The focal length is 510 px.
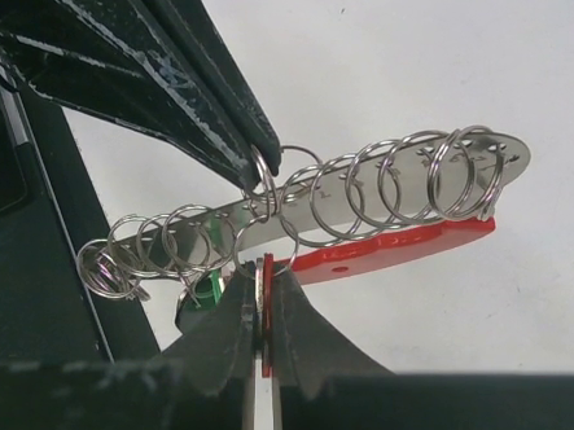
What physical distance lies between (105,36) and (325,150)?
298 mm

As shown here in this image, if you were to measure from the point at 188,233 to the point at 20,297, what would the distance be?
270 millimetres

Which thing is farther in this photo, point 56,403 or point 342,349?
point 342,349

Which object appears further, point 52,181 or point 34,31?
point 52,181

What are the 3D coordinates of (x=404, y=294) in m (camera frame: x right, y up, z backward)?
(0.078, -0.053, -0.338)

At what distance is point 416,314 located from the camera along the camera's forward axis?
13.01 inches

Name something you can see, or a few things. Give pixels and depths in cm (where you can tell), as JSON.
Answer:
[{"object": "red keyring", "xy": [411, 246]}, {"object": "flat silver-grey metal strip", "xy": [371, 200], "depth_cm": 14.0}]

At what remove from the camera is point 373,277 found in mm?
346

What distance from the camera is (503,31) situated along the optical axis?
0.442m

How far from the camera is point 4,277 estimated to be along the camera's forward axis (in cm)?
36.8

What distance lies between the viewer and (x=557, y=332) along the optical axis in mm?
317

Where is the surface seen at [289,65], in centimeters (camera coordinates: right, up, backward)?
(0.2, 13.3, -44.8)

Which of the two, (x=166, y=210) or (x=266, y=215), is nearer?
(x=266, y=215)

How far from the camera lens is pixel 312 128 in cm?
41.2

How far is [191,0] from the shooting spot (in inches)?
4.51

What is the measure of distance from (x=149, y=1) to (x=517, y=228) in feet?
1.023

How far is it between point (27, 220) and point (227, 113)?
0.330m

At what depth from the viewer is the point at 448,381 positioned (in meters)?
0.034
